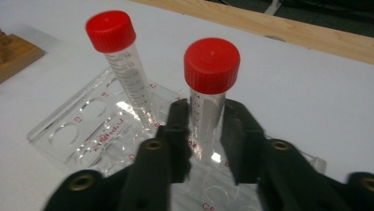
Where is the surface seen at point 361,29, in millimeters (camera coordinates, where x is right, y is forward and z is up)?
(1149, 1256, 501)

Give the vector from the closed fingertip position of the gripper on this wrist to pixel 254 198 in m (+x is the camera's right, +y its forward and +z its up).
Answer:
(0.046, 0.042, -0.069)

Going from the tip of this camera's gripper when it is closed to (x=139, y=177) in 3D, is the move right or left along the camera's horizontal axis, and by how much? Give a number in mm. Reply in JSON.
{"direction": "left", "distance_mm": 22}

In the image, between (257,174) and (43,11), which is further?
(43,11)

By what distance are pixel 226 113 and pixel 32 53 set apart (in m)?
0.303

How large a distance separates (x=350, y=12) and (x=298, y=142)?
5.805ft

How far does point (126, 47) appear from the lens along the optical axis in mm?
91

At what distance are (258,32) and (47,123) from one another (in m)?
0.327

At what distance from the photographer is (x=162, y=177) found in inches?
2.15

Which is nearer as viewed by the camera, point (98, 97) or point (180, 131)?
point (180, 131)

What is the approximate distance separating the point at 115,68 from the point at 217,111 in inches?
2.35

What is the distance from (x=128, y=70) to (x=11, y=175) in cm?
17.3

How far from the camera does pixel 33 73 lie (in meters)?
0.259

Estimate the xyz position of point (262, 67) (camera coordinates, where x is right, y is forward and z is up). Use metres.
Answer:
(0.096, 0.242, 0.048)

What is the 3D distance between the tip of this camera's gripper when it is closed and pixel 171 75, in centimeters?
14.1

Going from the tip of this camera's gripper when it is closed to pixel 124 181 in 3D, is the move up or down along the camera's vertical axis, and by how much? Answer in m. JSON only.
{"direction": "down", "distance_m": 0.020}

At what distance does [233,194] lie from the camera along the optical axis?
0.157 meters

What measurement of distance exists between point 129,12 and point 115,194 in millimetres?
348

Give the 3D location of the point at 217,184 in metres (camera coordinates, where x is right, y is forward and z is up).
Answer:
(0.026, 0.162, -0.068)

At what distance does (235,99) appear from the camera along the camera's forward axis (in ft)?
0.705

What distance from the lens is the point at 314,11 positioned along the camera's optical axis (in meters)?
1.422

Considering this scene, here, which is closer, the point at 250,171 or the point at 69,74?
the point at 250,171

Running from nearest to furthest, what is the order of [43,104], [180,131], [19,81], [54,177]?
[180,131] → [54,177] → [43,104] → [19,81]

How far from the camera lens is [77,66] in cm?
26.2

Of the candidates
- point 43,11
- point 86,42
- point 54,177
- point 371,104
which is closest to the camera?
point 54,177

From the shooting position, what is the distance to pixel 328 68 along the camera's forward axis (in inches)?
9.21

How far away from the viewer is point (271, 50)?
260mm
